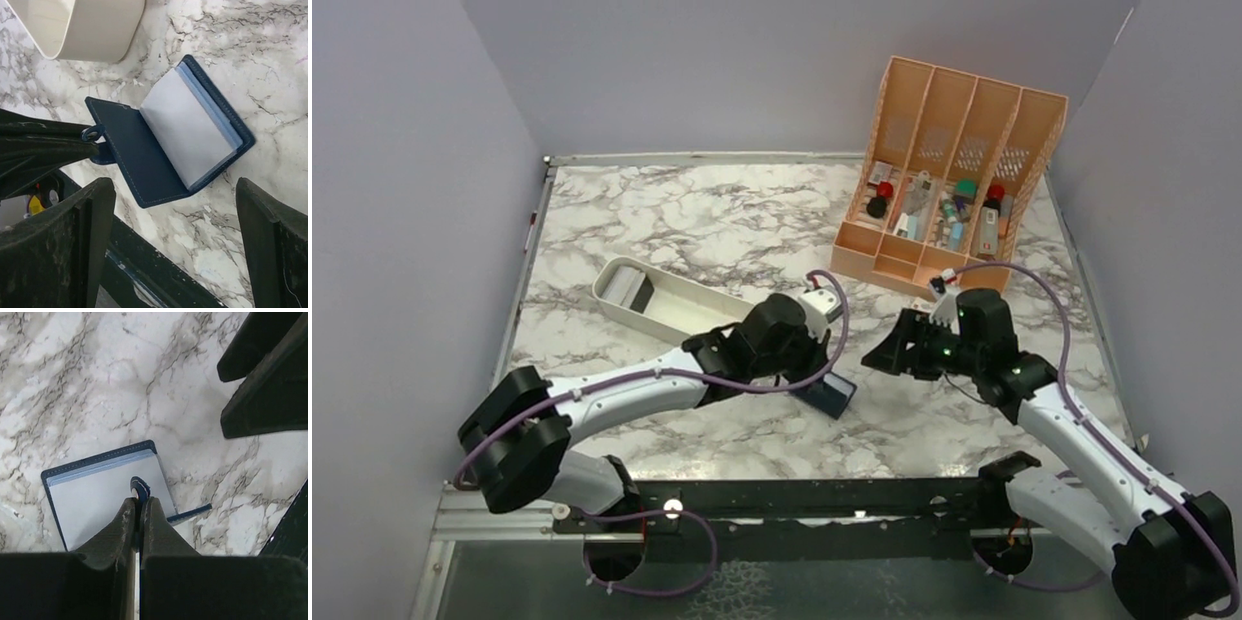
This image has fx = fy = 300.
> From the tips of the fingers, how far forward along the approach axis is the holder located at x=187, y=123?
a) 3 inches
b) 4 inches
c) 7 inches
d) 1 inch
b
